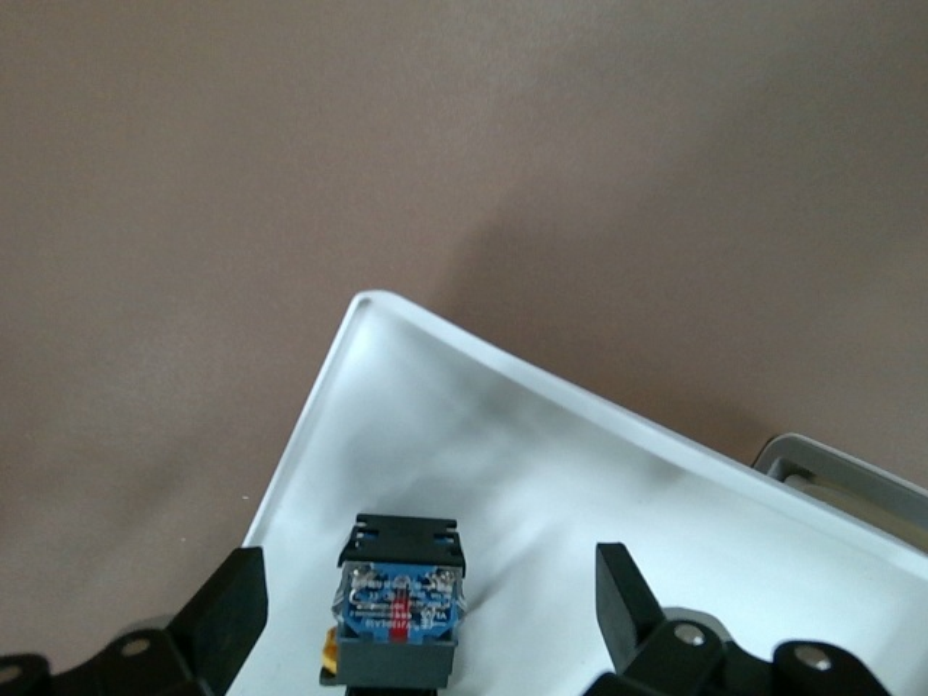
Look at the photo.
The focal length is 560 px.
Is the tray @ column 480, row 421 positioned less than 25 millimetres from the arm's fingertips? Nope
